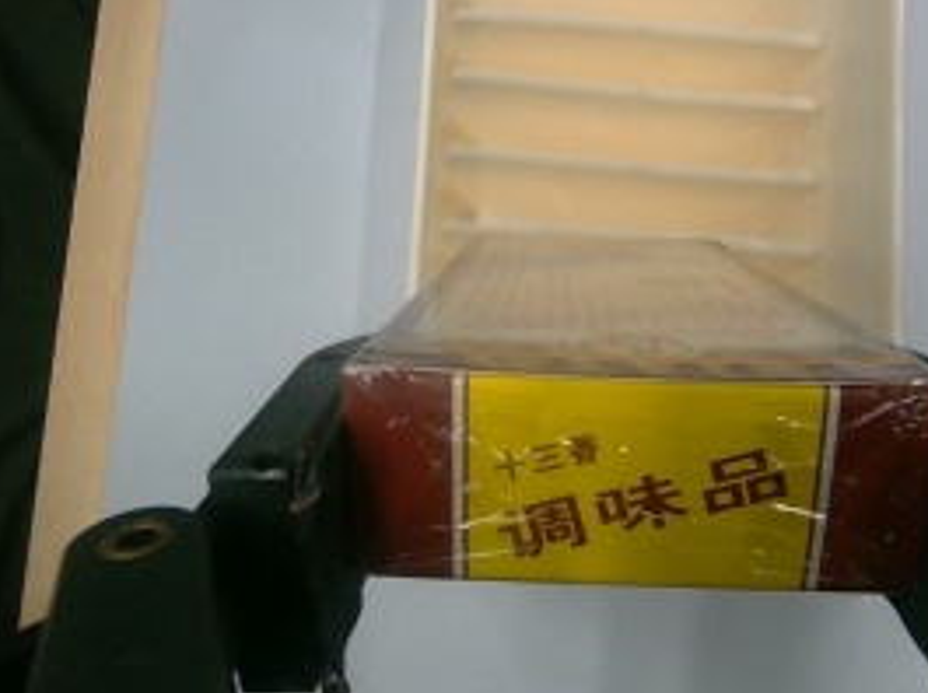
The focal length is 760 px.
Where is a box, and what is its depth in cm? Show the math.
Location: (660, 96)
Edge pixels: (423, 131), (899, 136)
Span in the image = sqrt((899 - 423)^2 + (136 - 131)^2) = 476 px
Physical span: about 14.8 cm
Depth = focal length * physical span / span in the image = 760 * 14.8 / 476 = 23.6 cm
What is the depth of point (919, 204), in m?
0.32
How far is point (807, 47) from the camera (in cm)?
25.4
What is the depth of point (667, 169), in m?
0.25
